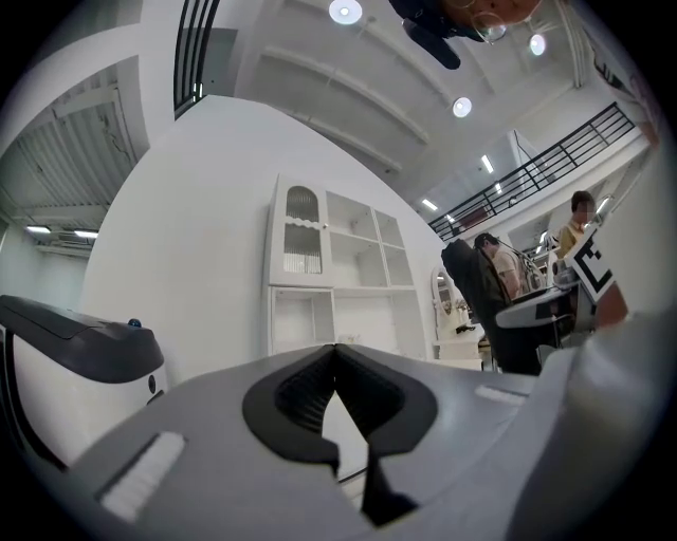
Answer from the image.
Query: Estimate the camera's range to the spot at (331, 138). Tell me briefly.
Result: Measured from the camera, the spot at (331, 138) is 423 cm away.
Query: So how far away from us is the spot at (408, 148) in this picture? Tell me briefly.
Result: From the lens, the spot at (408, 148) is about 455 cm away.
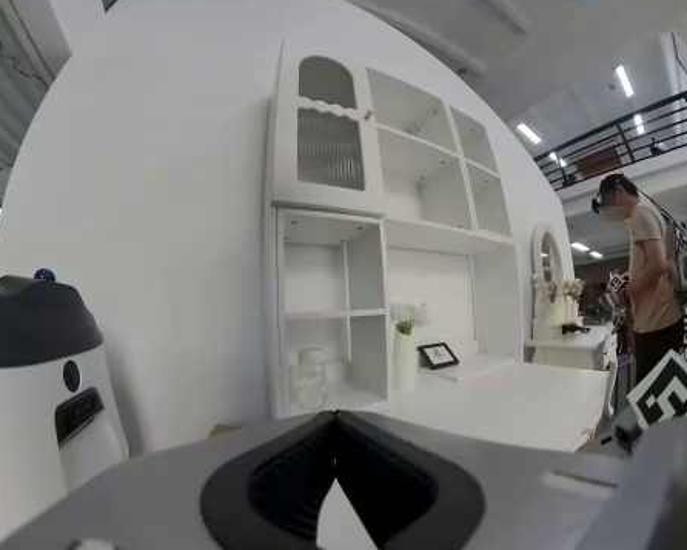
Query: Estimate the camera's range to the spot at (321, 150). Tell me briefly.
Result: Measured from the camera, the spot at (321, 150) is 57 cm away.
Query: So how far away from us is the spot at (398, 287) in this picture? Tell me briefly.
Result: From the lens, the spot at (398, 287) is about 91 cm away.
